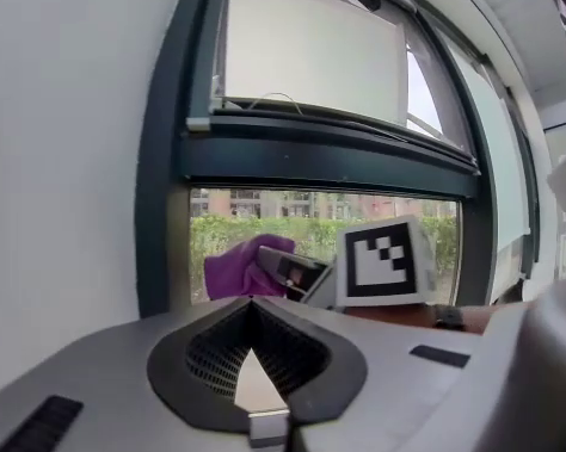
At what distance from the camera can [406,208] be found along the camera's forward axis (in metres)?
0.442

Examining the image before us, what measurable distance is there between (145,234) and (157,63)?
0.234m

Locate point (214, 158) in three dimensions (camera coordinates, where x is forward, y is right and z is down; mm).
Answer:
(223, -92, -94)

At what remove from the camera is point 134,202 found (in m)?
0.161

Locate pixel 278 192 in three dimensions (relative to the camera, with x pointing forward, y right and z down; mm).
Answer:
(355, -7, -67)

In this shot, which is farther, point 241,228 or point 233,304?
point 241,228

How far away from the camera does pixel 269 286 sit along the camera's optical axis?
225mm

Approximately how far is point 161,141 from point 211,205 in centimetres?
16.3

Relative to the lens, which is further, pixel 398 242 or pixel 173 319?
pixel 398 242

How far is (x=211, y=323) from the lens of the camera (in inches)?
2.82

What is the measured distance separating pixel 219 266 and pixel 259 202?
14.9 cm

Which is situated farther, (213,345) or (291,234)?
(291,234)

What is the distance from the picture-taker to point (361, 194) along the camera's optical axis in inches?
15.55

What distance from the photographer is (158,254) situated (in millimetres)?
176

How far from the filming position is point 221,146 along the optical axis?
8.77 inches

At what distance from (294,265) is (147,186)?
0.617 ft

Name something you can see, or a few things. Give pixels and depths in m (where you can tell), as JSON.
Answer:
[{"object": "cloth", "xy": [238, 268], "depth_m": 0.241}, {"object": "glass", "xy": [371, 223]}]

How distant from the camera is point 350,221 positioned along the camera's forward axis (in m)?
0.405
